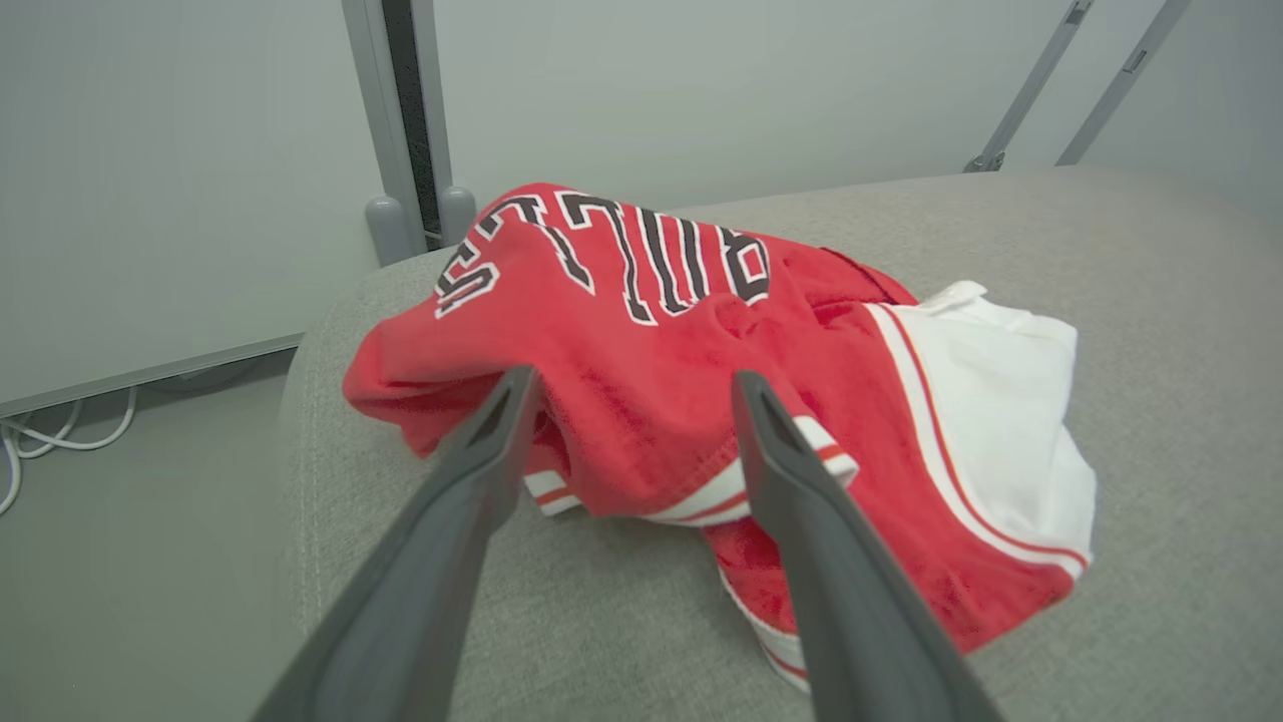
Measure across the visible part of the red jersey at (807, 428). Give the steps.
Actual span ~ 22.3 cm
Edge pixels: (473, 224), (1071, 590)
Span in pixels = sqrt((1071 - 473)**2 + (590 - 224)**2) = 701 px
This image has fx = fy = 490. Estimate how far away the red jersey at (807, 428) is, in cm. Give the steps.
Distance = focal length * actual span / span in pixels = 490 * 22.3 / 701 = 15.6 cm
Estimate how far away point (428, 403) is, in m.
0.154
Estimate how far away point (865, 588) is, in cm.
6.2
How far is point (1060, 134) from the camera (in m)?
0.905
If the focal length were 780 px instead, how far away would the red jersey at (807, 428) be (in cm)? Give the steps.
Distance = focal length * actual span / span in pixels = 780 * 22.3 / 701 = 24.8 cm
